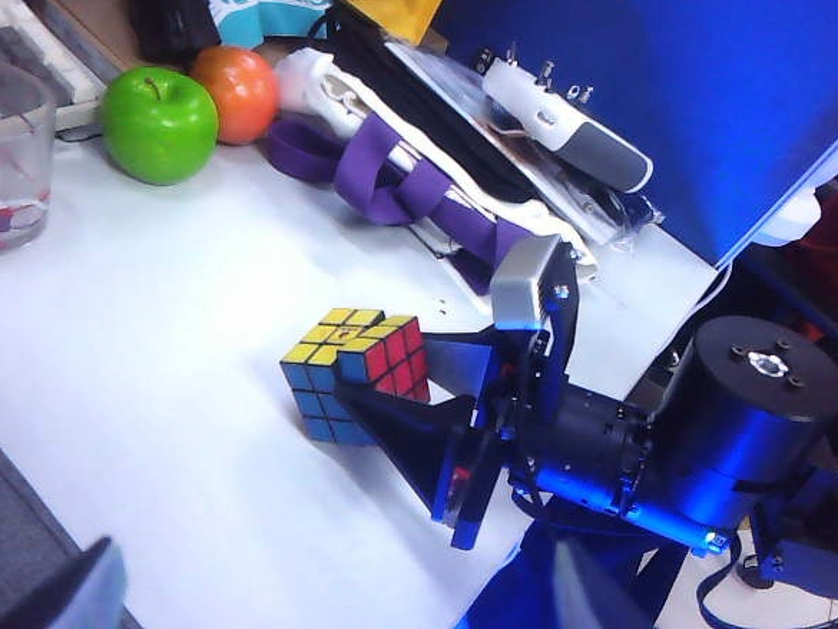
TCP lateral offset to the green apple at 159,116 ... 6.2 inches left
fingertip advance needed to reach the green apple at 159,116 ... 15.0 inches
